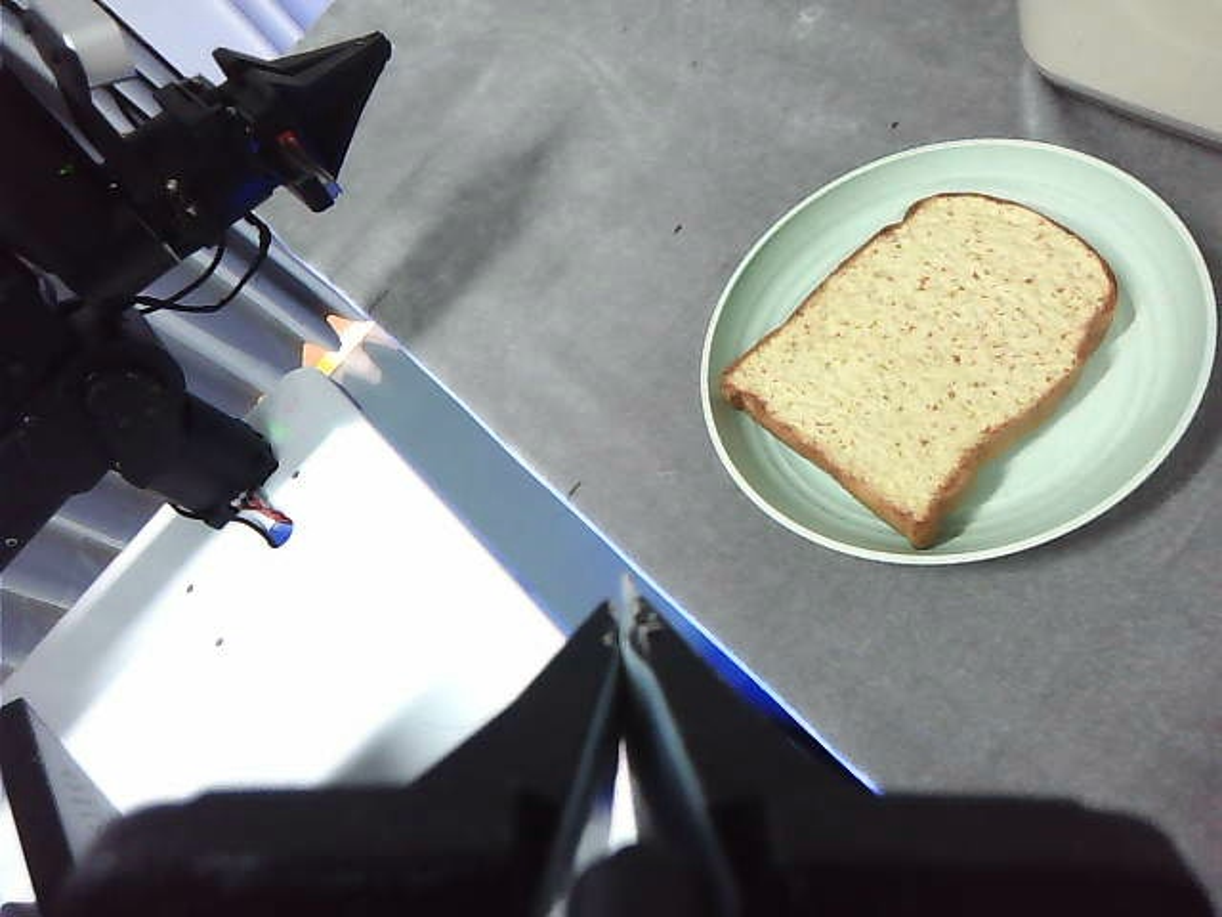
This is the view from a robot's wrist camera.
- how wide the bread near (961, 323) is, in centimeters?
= 14.1
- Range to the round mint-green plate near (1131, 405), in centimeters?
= 32.6
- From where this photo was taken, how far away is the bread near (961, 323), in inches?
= 14.0
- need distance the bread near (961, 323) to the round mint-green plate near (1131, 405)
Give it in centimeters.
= 7.0
